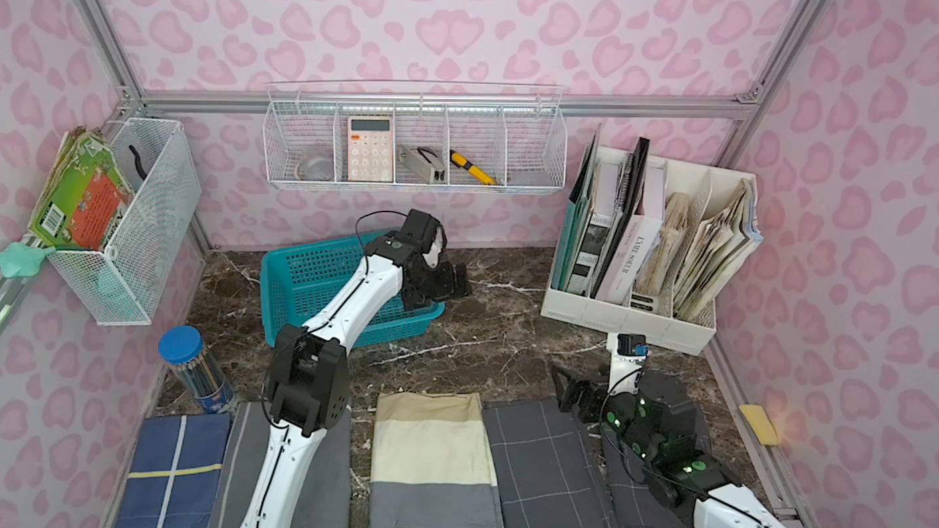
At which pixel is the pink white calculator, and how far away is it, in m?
(370, 160), 0.968 m
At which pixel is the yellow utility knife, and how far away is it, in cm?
(481, 177), 98.9 cm
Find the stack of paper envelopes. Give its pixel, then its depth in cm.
(711, 253), 93.9 cm
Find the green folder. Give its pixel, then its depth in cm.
(576, 215), 89.4 cm
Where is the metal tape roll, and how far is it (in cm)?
(320, 171), 98.7 cm
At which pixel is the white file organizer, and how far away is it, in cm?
(649, 246), 94.9 cm
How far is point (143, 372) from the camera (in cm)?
101.6
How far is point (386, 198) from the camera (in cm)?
117.3
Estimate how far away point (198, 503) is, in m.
0.841
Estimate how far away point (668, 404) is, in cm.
61.0
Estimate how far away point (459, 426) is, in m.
0.913
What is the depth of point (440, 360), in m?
1.031
